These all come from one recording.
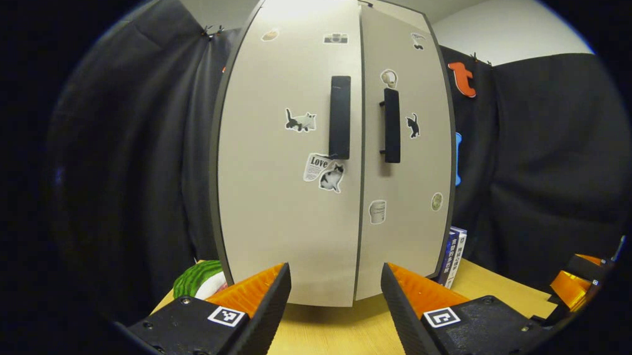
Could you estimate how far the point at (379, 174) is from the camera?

about 34.2 centimetres

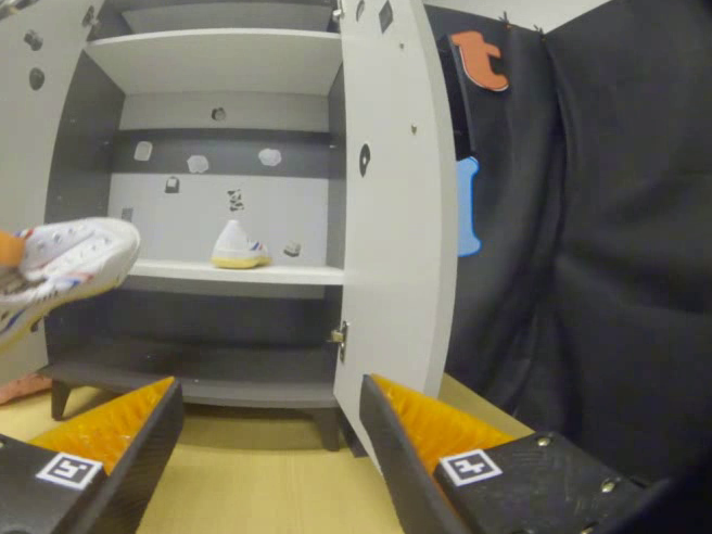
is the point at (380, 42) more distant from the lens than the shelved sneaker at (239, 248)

no

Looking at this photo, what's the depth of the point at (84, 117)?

about 45.3 centimetres

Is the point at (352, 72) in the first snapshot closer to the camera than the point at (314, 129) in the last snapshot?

yes

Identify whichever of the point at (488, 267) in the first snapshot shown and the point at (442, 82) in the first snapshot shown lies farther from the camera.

the point at (488, 267) in the first snapshot shown

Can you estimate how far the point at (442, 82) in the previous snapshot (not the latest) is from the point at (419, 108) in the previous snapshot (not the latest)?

about 15.2 centimetres

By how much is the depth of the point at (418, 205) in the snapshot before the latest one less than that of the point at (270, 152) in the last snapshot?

36.1 centimetres

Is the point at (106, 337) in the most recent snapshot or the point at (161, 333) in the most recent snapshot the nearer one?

the point at (106, 337) in the most recent snapshot

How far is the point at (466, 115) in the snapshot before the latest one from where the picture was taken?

about 83.7 centimetres

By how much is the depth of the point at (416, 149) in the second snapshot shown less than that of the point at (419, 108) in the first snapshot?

9.6 centimetres

